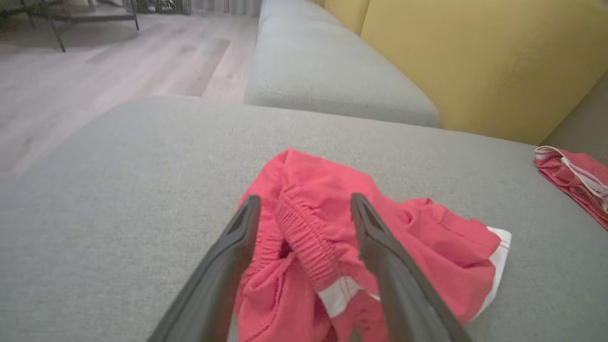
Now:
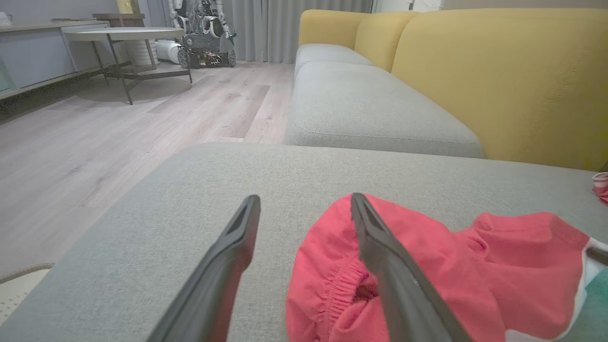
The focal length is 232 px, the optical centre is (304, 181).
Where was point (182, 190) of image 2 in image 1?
[115, 150]
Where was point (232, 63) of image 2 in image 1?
[188, 11]
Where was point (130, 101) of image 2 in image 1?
[62, 48]
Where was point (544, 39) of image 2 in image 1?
[508, 12]
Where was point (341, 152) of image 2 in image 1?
[302, 115]
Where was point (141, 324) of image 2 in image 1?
[62, 302]
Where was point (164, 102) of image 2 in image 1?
[104, 51]
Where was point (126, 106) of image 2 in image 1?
[57, 54]
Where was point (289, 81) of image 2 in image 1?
[252, 36]
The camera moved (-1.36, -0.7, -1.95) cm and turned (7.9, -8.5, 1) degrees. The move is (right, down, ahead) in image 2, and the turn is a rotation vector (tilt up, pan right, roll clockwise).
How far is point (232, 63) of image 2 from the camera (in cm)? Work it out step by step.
Match in image 1: (188, 11)
Lens distortion: small
Without the rotation = (188, 11) rotated by (-7.9, 8.5, -1) degrees = (233, 65)
Parallax in y = 65 - 63 = 2 px, too small to triangulate
Depth by eye ≈ 302.5 cm
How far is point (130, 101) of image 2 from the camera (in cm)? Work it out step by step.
Match in image 1: (62, 48)
Lens distortion: too large to triangulate
Depth by eye ≈ 165.4 cm
